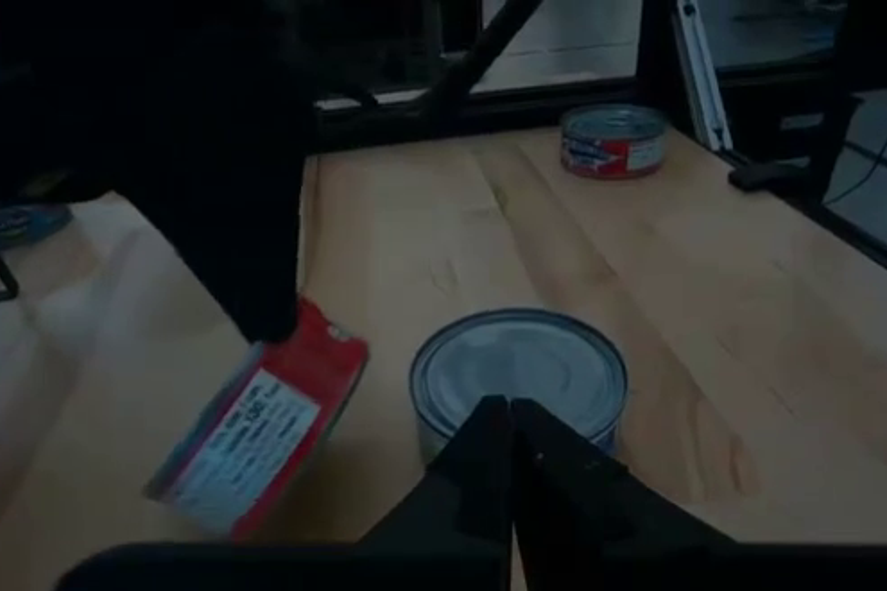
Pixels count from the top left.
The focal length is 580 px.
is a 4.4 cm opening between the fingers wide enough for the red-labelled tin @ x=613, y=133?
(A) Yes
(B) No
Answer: (B) No
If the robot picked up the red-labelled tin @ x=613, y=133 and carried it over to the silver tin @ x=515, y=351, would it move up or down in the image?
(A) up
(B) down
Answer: (B) down
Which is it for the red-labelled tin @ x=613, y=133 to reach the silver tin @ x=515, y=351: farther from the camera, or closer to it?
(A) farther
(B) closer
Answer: (B) closer
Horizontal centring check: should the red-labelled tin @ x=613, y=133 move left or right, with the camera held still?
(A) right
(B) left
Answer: (B) left
